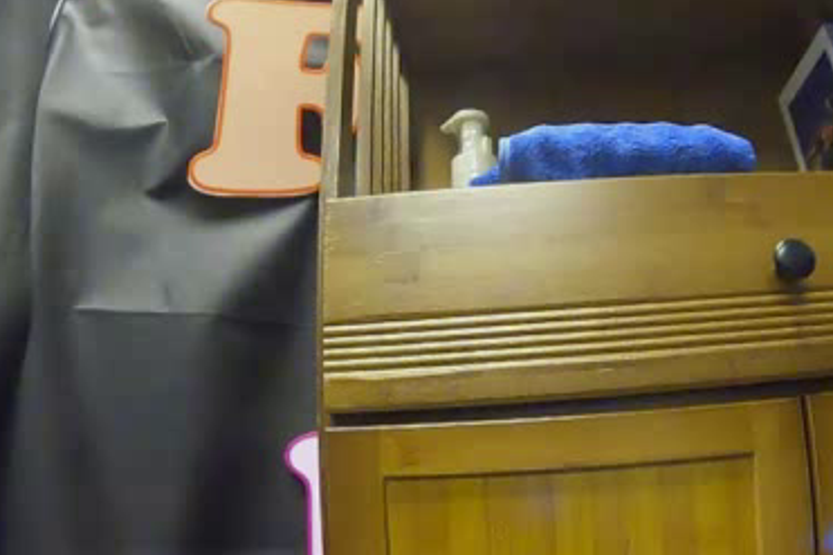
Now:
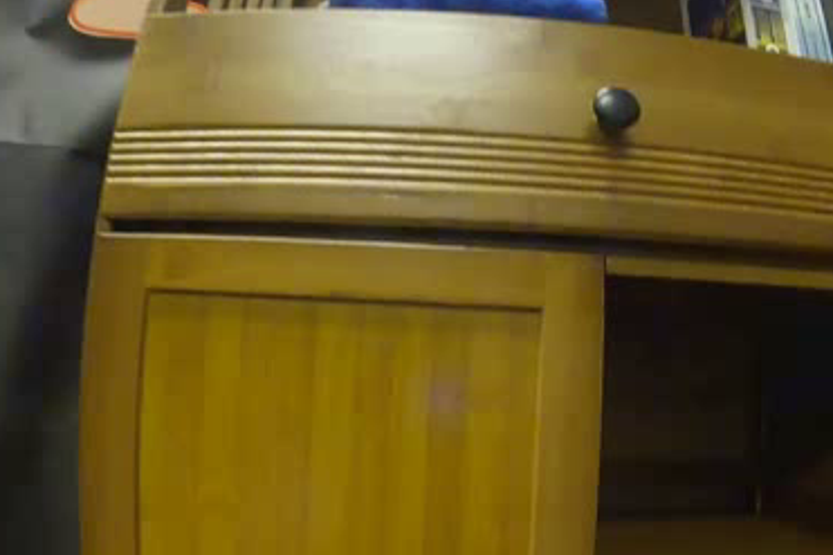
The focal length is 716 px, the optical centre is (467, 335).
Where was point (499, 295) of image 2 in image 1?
[714, 446]
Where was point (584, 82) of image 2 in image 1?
[755, 233]
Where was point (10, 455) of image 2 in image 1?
out of view
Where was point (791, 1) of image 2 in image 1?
out of view
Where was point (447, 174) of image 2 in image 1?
[652, 341]
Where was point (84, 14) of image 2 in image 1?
[203, 173]
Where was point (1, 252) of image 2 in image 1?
[163, 416]
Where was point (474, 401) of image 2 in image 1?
[704, 545]
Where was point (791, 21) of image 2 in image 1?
out of view
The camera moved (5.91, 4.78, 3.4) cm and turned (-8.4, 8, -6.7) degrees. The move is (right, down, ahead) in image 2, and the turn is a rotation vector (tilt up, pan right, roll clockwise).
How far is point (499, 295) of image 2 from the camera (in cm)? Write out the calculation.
In image 1: (714, 446)
Lens distortion: too large to triangulate
Estimated depth ≈ 35.1 cm
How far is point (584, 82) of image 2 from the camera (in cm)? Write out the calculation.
In image 1: (755, 233)
Lens distortion: too large to triangulate
Estimated depth ≈ 36.8 cm
